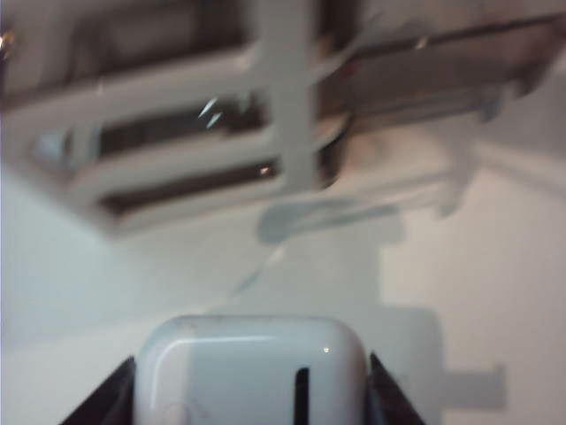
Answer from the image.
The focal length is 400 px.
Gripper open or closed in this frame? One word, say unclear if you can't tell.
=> Unclear
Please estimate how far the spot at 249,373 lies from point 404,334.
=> 150 millimeters.
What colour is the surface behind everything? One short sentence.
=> It's a pale, greyish white.
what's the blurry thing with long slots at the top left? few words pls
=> a slotted frame or rack
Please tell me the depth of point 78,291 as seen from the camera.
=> 240 millimeters.
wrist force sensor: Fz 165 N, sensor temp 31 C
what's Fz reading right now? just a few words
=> 165 N
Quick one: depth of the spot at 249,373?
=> 83 millimeters.
